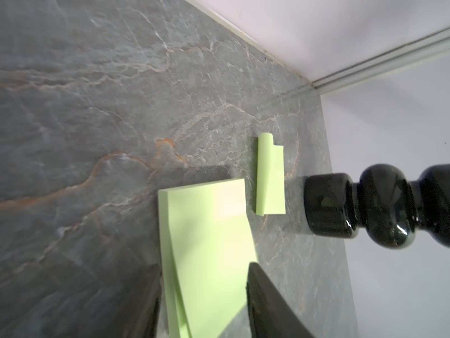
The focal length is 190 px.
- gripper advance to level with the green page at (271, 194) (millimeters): 84
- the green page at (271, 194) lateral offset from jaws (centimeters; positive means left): -7
